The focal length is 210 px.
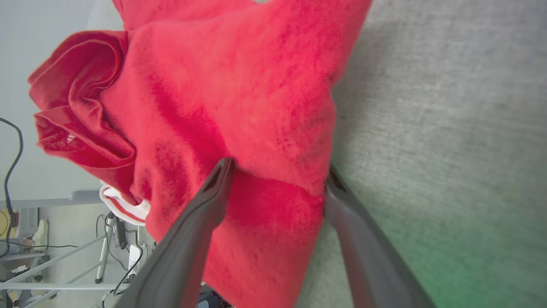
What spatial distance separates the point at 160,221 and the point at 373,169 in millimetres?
139

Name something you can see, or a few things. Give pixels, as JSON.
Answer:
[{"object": "red cloth", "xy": [239, 94]}]

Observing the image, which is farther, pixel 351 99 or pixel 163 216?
pixel 163 216

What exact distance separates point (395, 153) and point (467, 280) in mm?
46

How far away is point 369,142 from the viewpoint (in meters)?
0.077

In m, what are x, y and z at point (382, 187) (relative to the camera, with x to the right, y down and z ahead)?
(0.040, 0.013, 0.076)

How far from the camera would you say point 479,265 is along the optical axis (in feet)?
0.199

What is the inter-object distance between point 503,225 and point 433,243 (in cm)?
2.0

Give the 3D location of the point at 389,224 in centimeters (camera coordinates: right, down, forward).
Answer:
(4.3, 2.7, 7.5)

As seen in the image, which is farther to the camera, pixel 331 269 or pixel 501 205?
pixel 331 269

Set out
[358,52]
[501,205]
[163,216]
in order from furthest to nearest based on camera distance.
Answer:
[163,216]
[358,52]
[501,205]

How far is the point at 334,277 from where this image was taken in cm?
9.0

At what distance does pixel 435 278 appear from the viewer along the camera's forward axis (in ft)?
0.221

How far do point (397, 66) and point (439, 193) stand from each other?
0.045 metres

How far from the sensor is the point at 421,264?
0.070 m

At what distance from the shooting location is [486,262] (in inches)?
2.35

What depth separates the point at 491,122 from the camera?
2.29 inches

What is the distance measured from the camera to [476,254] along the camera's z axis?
0.200ft
